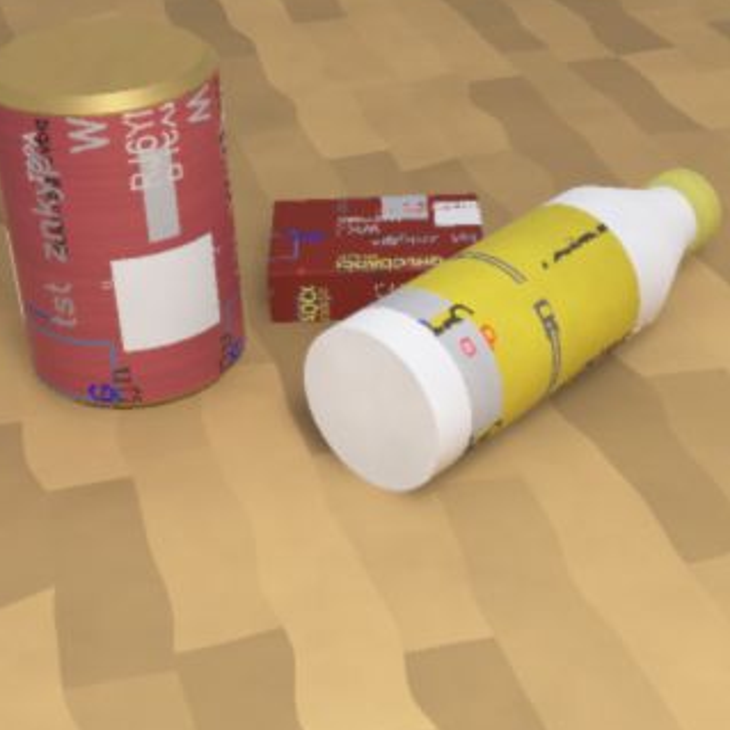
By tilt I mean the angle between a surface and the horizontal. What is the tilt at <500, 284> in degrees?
23
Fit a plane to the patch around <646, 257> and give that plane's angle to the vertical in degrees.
28
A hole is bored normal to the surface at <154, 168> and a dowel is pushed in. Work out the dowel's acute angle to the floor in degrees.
0
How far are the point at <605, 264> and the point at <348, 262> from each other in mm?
103
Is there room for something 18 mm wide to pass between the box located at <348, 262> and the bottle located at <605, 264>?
nope
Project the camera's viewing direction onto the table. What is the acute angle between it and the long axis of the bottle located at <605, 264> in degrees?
44
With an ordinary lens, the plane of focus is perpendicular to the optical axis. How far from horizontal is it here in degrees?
58
